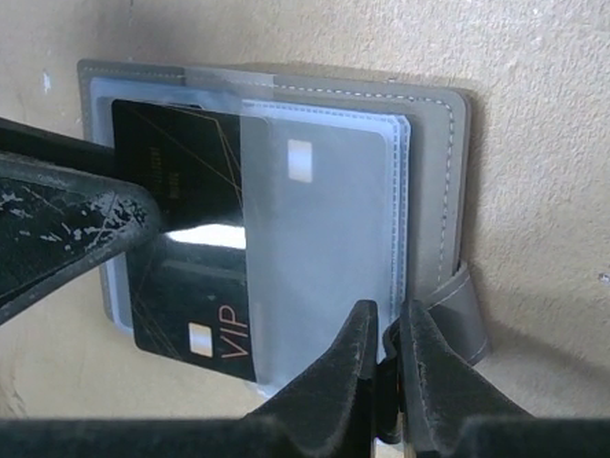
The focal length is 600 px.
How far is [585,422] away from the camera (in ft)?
0.10

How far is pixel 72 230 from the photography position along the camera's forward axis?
16.2cm

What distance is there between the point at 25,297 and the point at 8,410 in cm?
25.9

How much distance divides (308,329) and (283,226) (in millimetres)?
32

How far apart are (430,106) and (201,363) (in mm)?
118

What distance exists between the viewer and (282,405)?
8.4 centimetres

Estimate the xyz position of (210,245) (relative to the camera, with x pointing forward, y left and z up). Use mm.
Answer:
(190, 28, -5)

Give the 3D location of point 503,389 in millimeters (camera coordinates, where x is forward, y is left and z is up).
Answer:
(150, -52, -42)

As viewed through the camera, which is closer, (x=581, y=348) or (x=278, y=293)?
(x=581, y=348)

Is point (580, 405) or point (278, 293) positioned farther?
point (278, 293)

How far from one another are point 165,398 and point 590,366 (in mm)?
182

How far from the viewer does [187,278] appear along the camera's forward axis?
0.650 ft

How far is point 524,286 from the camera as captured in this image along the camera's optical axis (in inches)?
5.49

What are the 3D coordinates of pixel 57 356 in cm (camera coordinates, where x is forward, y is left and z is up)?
(31.6, 12.2, -6.4)

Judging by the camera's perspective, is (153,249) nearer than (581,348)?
No

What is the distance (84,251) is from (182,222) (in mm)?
36

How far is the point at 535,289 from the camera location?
0.452ft

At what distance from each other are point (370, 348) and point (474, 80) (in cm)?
6.9

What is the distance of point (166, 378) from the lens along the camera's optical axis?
256 millimetres

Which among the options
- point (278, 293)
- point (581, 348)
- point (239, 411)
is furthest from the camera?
point (239, 411)

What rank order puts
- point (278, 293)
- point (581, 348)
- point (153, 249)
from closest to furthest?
point (581, 348) < point (278, 293) < point (153, 249)

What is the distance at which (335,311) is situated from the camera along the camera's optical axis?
170 millimetres

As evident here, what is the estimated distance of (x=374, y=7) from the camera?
14.9 centimetres
